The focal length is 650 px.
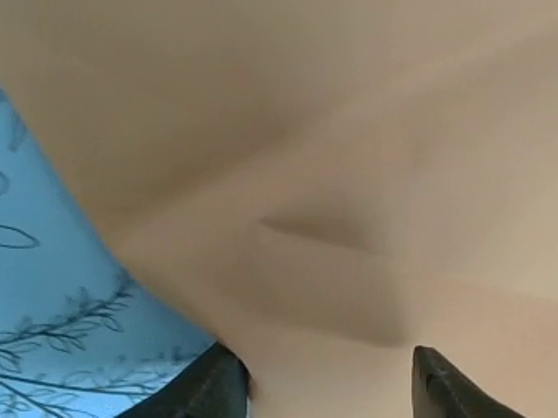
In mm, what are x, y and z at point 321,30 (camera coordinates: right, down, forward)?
(8, -33, 124)

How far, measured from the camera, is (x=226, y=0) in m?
0.116

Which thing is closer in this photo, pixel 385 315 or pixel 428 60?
pixel 428 60

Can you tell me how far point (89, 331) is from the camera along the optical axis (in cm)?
13.7

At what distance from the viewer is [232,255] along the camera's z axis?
138 millimetres

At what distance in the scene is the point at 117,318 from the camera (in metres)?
0.138

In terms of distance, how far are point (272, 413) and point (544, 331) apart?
0.293ft

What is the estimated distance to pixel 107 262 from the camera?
131mm

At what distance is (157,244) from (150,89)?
0.031 meters

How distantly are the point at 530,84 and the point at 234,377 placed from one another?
9.3 cm

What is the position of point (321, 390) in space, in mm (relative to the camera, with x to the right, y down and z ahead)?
(11, 48, 167)

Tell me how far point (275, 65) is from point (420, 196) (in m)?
0.049

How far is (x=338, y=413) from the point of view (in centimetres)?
17.4

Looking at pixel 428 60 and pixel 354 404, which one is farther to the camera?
pixel 354 404

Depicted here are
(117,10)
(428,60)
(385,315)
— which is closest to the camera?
(117,10)

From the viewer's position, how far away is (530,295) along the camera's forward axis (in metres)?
0.181

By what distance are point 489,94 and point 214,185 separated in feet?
0.212

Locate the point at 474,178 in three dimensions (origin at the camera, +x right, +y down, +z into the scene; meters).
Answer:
(0.047, -0.007, 0.154)

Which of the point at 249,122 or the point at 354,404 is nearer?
the point at 249,122

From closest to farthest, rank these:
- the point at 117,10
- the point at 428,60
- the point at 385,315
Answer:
the point at 117,10 → the point at 428,60 → the point at 385,315

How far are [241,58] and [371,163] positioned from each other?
38mm

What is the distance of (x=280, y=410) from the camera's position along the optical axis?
0.542 feet

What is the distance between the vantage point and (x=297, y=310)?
0.494 ft
